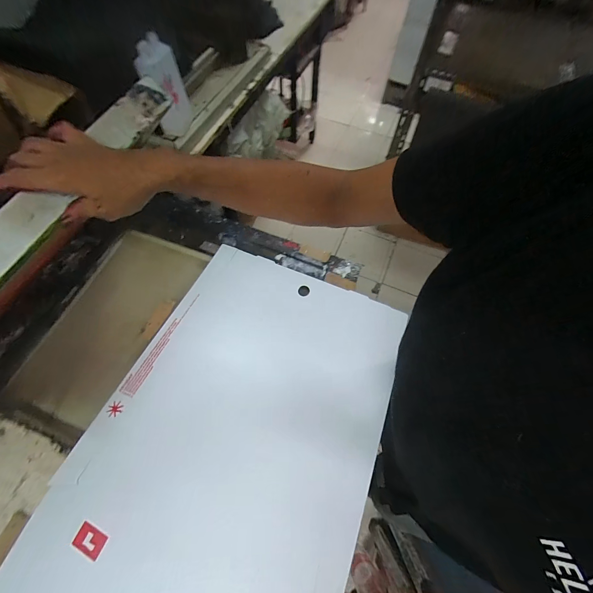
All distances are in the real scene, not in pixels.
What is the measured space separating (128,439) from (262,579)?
0.293 meters

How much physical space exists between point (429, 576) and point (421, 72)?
1.541 m

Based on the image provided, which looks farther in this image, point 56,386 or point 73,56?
point 73,56

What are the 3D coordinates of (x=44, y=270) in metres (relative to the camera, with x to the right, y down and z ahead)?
(-0.535, -0.055, 0.595)

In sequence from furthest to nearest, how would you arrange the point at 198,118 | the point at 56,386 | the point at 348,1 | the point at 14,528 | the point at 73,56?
the point at 348,1 → the point at 198,118 → the point at 73,56 → the point at 56,386 → the point at 14,528

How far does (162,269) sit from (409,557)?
1.030m

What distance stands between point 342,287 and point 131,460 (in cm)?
51.2

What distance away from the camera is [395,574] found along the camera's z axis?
80.1cm

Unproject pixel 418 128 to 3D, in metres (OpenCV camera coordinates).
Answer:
(0.656, -0.901, 1.505)

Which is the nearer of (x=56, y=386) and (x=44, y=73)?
(x=56, y=386)

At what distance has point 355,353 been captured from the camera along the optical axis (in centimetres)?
59.6

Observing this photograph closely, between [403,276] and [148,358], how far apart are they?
1.449 m

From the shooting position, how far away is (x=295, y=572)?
1.289 feet

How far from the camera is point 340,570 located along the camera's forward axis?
393 mm

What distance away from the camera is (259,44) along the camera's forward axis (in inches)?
39.95

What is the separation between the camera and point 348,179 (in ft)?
1.200

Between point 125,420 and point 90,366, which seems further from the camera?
point 90,366

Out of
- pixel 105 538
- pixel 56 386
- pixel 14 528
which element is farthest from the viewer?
pixel 56 386

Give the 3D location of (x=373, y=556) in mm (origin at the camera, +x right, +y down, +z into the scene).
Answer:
(280, 947, 1022)

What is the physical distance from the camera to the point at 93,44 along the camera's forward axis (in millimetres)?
608

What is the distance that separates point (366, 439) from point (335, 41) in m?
2.493

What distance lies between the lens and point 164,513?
0.426 meters

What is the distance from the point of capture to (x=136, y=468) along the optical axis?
455 millimetres
